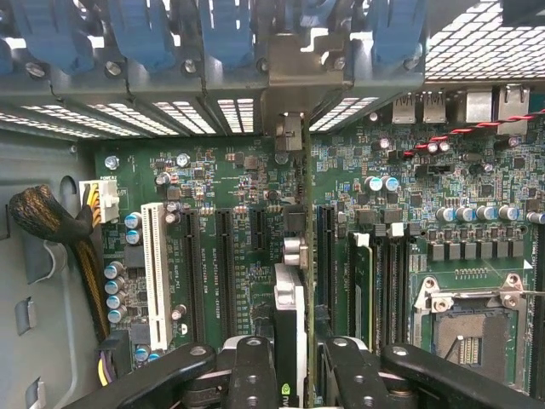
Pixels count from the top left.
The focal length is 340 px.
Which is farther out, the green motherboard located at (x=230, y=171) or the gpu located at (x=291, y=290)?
The green motherboard.

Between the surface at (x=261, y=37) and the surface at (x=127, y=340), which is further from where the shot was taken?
The surface at (x=127, y=340).

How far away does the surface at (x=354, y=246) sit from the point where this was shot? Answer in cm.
~20.0 centimeters.

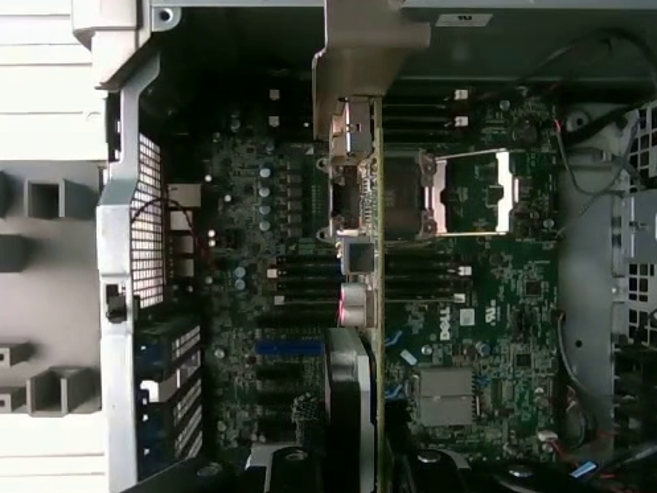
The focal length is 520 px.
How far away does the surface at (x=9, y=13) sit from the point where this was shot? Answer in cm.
~42.6 centimeters.

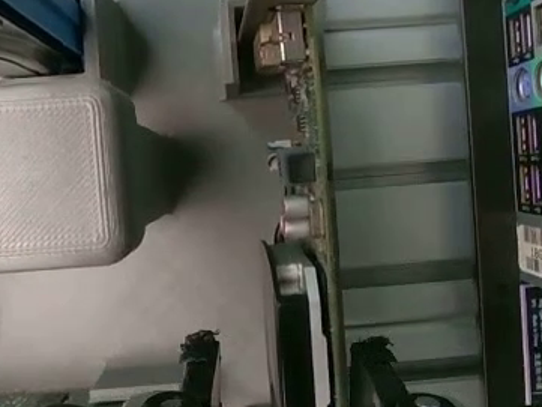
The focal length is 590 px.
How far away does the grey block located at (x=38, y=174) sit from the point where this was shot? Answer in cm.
~8.7 centimeters.

